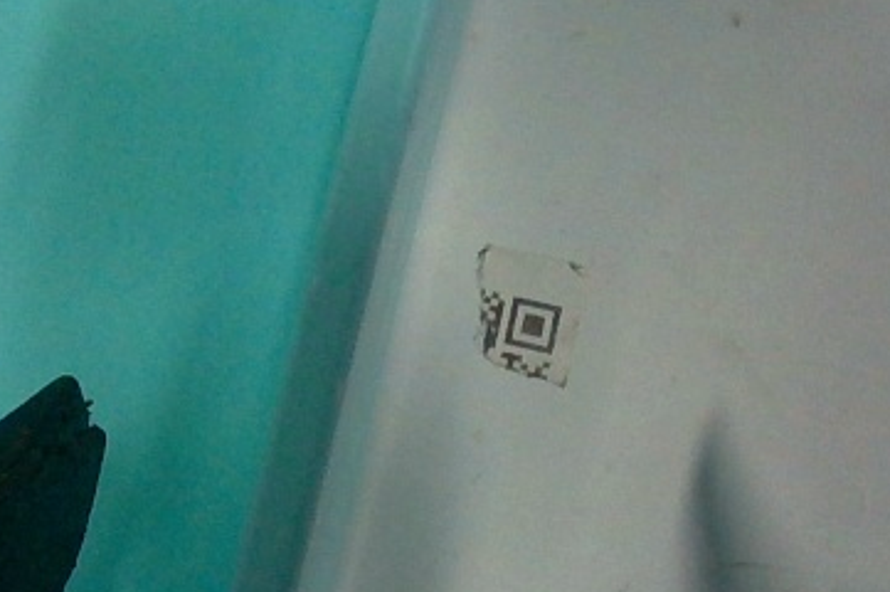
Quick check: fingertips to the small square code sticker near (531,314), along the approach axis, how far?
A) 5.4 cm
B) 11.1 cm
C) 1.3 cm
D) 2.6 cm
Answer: A
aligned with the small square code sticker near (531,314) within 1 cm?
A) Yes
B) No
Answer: B
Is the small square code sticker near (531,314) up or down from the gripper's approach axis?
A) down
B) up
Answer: A
